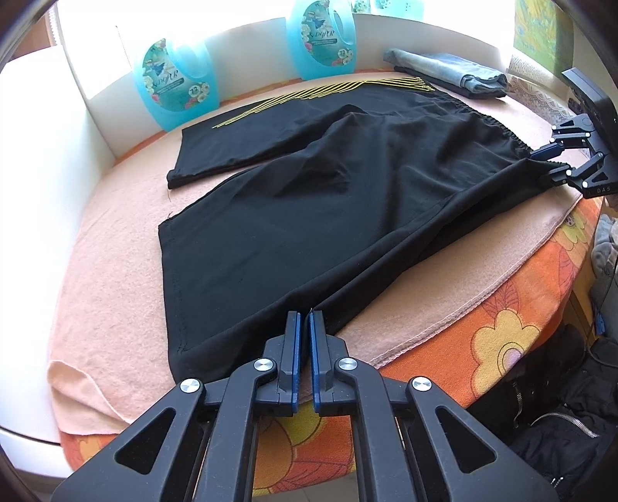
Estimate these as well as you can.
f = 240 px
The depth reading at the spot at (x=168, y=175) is 235 mm.
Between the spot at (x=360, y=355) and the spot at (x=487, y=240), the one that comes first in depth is the spot at (x=360, y=355).
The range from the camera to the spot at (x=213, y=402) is 62 mm.
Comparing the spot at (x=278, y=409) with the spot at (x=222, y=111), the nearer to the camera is the spot at (x=278, y=409).
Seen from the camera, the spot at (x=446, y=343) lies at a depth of 113 mm.
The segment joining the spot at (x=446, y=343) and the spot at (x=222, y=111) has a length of 495 mm.
